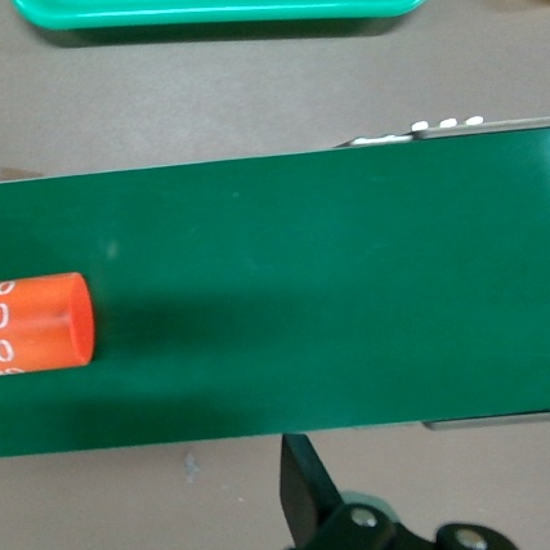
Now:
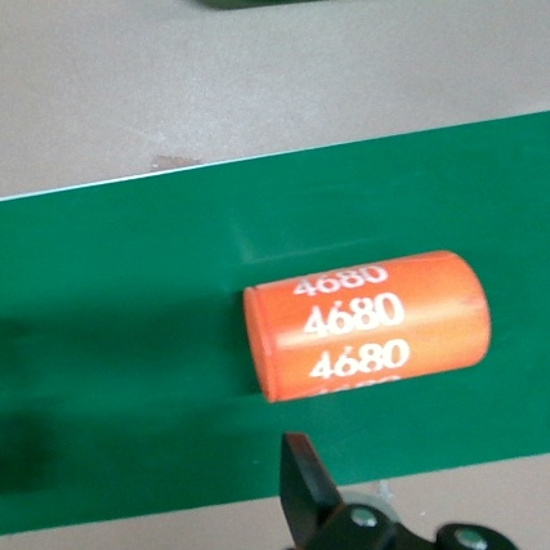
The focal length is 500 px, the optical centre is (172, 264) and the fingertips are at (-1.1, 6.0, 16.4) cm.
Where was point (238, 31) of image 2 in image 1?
[77, 67]
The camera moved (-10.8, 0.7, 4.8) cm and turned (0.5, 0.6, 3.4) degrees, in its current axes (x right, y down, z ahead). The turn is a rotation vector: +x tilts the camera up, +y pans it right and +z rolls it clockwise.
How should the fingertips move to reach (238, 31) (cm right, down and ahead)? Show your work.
Same point in image 1: (77, 67)
Lens distortion: small
Without the rotation = (77, 67) rotated by (-0.5, -0.6, -3.4) degrees = (61, 78)
Parallax in x = 61 - 238 = -177 px
Pixels from centre = 61 - 172 = -111 px
Depth = (focal length · move right - pixels from centre · move ahead) / parallax = (500 · (-10.8) - (-111) · 4.8) / (-177) = (-5400 - (-532.8)) / (-177) = -4867.2 / (-177) = 27.5 cm
Right of the camera = (x - centre x) · depth / focal length = (238 - 172) · 27.5 / 500 = 3.6 cm
Down from the camera = (y - centre y) · depth / focal length = (31 - 264) · 27.5 / 500 = -12.8 cm
From the fingertips = (right, down, depth) - fingertips = (3.6, -12.8, 27.5) - (-1.1, 6.0, 16.4) = (4.7, -18.8, 11.1) cm
Between the fingers? no
